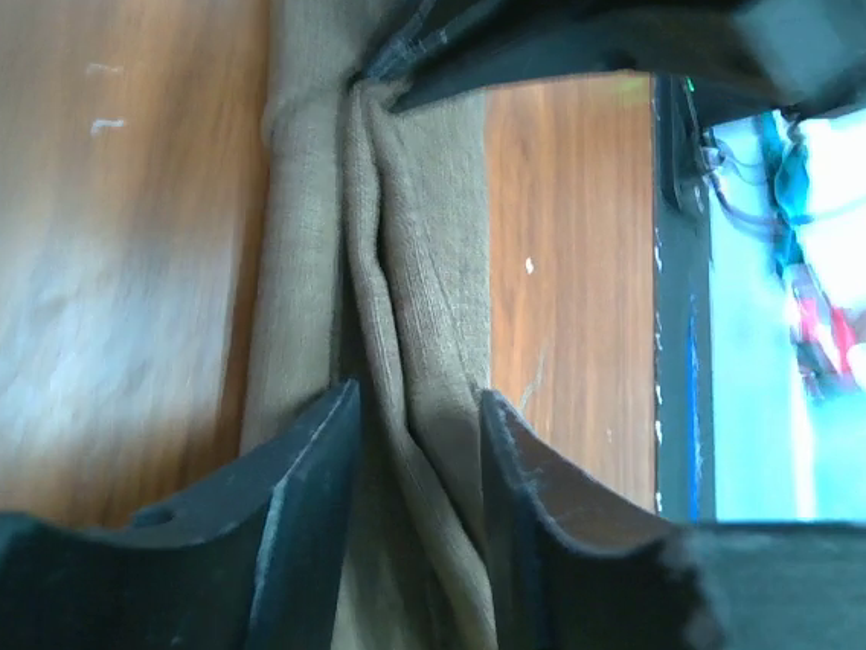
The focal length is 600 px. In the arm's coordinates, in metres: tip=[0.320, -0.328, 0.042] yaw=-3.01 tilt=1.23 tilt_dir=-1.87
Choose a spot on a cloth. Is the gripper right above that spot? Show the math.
Cloth: at (374, 263)
Where the gripper would land: (399, 401)
Error right in the picture ≈ -0.004 m
Error up in the picture ≈ 0.037 m
Picture right, in the arm's axes = (cos(yaw), sin(yaw)) = (cos(-3.01), sin(-3.01)) = (-0.991, -0.131)
Picture up, in the arm's axes = (-sin(yaw), cos(yaw)) = (0.131, -0.991)
Move = error right × picture right + error up × picture up = -0.004 × (-0.991, -0.131) + 0.037 × (0.131, -0.991) = (0.009, -0.036) m
Goal = tip + move = (0.320, -0.328) + (0.009, -0.036) = (0.329, -0.364) m
Length of the move = √(0.009² + (-0.036)²) = 0.037 m
Lined up (within 0.02 m)? 0.037 ≥ 0.02, so no
